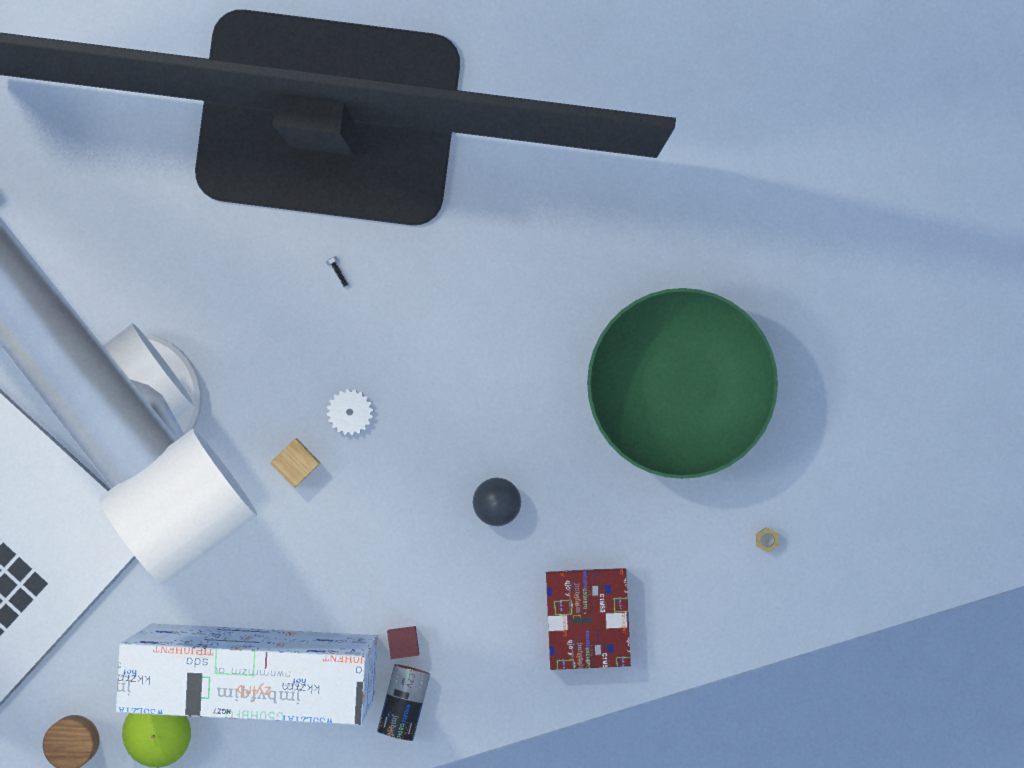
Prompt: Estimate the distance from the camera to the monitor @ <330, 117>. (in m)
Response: 3.02 metres

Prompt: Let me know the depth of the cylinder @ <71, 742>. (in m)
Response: 3.24 metres

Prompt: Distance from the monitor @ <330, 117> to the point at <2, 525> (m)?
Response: 0.53 metres

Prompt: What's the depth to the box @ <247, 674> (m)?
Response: 3.02 metres

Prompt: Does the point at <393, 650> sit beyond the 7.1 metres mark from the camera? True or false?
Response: False

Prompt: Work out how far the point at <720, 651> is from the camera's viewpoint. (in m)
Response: 3.30 metres

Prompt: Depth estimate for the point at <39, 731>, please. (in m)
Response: 3.30 metres

